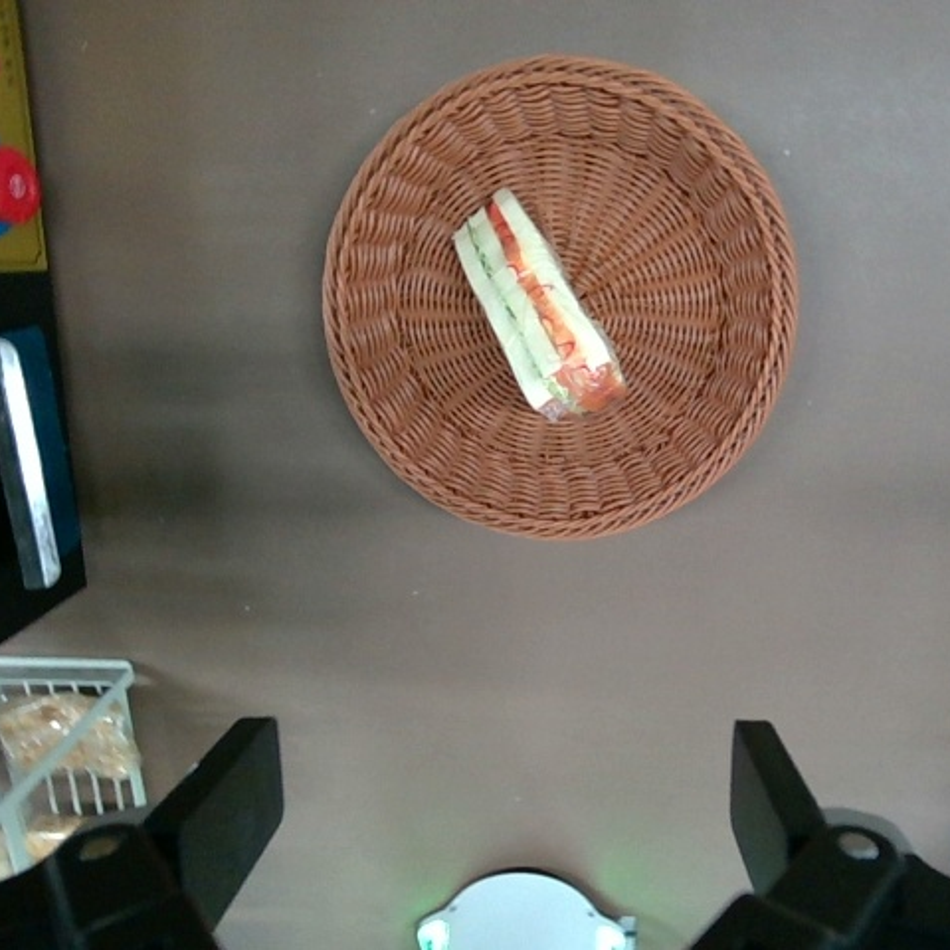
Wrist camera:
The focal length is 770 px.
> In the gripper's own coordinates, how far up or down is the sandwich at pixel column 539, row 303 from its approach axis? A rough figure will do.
up by 11 centimetres
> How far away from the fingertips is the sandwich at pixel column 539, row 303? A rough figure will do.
31 centimetres
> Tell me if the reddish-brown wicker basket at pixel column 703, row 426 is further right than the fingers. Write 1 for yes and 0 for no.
1
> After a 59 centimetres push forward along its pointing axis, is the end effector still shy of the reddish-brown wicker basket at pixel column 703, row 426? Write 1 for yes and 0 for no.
0
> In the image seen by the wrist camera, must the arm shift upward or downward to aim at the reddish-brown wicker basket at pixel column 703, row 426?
up
